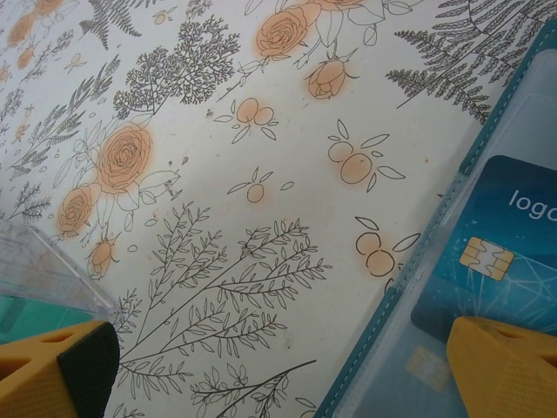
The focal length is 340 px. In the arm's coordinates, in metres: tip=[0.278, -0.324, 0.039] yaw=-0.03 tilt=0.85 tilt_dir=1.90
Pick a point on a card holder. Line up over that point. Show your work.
Card holder: pixel (434, 287)
Spot straight below the gripper: (316, 334)
Gap right in the image ~ 0.041 m
Gap up in the image ~ 0.012 m
Image right, in the arm's axes = (cos(yaw), sin(yaw)) = (cos(-0.03), sin(-0.03)) = (1.000, -0.030)
Image up, in the arm's axes = (-sin(yaw), cos(yaw)) = (0.030, 1.000)
Move = gap right * image right + gap up * image up = 0.041 * (1.000, -0.030) + 0.012 * (0.030, 1.000) = (0.041, 0.011) m
New position = tip + move = (0.278, -0.324) + (0.041, 0.011) = (0.319, -0.313) m
Length of the move = sqrt(0.041**2 + 0.011**2) = 0.042 m
Lined up before moving (within 0.02 m)? 0.042 >= 0.02, so no
